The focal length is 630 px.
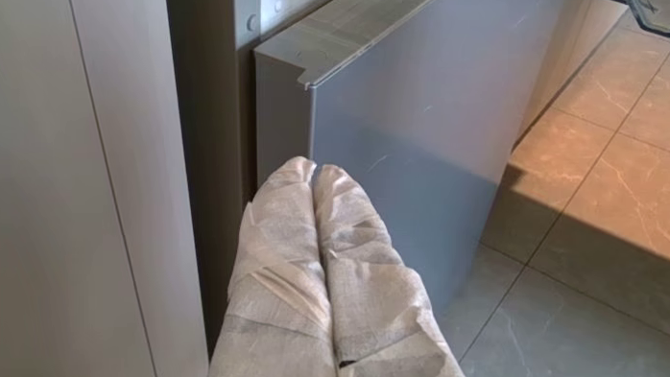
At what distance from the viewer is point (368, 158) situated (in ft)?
1.68

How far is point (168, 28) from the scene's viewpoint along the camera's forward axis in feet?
1.21

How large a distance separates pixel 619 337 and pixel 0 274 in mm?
1185

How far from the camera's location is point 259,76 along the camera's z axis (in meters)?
0.41

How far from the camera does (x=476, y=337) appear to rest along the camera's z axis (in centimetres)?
120.2

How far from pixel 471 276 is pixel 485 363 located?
0.20 meters

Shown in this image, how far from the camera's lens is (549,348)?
1201mm

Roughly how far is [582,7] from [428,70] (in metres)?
1.01

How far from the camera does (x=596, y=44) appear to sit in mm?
1836

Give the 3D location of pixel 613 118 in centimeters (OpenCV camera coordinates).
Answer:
(71.7, -18.0, 173.7)

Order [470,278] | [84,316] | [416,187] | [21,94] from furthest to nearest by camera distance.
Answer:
[470,278]
[416,187]
[84,316]
[21,94]

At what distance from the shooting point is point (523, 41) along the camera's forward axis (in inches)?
30.95

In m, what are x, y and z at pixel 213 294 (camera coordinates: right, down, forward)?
(-0.117, 0.102, 0.587)

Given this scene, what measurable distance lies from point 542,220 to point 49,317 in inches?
49.16

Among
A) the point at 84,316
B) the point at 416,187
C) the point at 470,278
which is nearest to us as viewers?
the point at 84,316

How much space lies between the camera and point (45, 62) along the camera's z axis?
0.954 ft

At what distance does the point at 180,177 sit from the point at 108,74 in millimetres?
126

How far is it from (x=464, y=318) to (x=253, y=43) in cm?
93.5

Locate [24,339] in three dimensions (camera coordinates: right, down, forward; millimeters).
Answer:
(-188, 91, 353)

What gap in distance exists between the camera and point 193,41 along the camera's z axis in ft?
1.33

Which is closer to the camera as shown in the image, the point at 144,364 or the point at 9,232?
the point at 9,232

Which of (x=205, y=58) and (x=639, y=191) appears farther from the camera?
(x=639, y=191)

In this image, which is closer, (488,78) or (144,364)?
(144,364)
